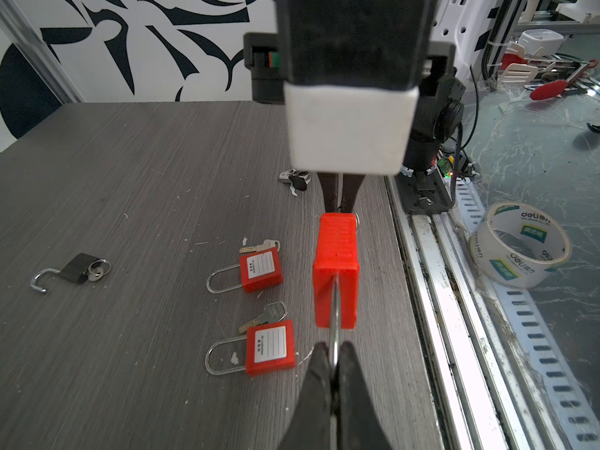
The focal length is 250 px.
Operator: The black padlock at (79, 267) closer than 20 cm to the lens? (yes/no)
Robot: No
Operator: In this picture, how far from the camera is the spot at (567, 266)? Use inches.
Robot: It's about 10.8 in away.
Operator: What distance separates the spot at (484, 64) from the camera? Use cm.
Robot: It's about 53.8 cm away.
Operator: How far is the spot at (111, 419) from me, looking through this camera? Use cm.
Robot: Roughly 25.6 cm from the viewpoint.
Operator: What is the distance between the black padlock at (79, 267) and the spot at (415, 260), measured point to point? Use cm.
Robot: Best guess: 41.8 cm.
